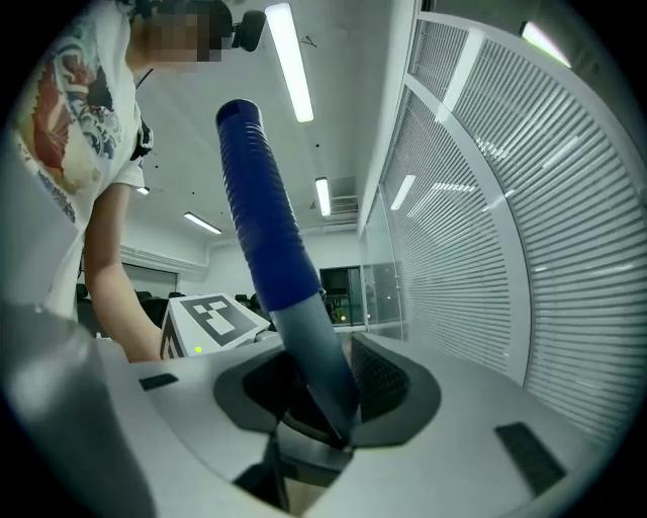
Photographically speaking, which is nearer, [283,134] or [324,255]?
[283,134]

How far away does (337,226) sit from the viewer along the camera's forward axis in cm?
424.5

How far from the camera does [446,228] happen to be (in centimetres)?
72.8

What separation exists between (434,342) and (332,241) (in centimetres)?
379.1

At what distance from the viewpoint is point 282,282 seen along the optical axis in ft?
0.208

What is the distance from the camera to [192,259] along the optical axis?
12.242 ft

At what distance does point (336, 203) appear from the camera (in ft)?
12.827

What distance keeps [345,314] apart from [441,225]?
3972 mm

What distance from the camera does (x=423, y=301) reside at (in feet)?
3.445

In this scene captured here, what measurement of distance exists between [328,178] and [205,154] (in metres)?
2.611

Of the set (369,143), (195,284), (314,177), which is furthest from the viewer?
(195,284)

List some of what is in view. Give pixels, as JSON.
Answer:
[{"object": "blue grip", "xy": [263, 212]}]

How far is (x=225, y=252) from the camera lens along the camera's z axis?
4406 mm

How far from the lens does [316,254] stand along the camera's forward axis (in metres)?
4.396

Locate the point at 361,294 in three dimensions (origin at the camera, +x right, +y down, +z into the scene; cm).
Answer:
(102.8, 104.6, 435.9)

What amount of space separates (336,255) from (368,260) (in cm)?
141.8

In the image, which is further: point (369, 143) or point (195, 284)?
point (195, 284)

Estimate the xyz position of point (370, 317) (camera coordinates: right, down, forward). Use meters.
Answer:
(1.014, 1.331, 3.317)
